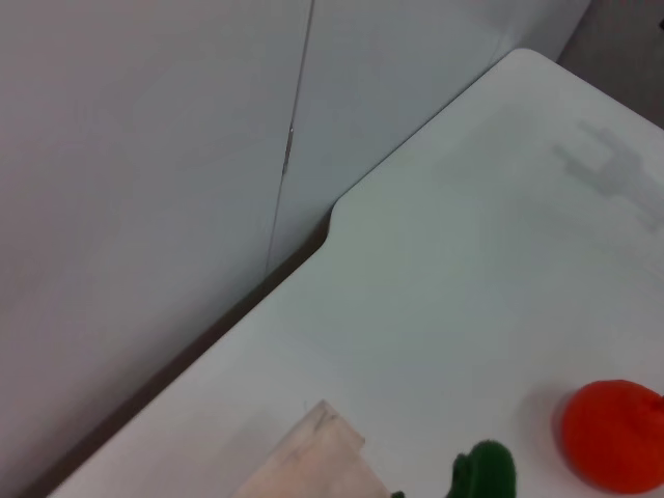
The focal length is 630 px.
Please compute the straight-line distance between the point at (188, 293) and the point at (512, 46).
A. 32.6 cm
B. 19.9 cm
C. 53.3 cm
C
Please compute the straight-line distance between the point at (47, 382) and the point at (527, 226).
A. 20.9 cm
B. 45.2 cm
B
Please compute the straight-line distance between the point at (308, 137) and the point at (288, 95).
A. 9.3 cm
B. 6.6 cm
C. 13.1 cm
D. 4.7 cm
B
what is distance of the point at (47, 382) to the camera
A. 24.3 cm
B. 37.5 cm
B
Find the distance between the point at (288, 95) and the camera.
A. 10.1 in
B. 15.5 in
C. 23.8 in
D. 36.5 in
B
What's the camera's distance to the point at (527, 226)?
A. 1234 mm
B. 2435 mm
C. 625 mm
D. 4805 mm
C
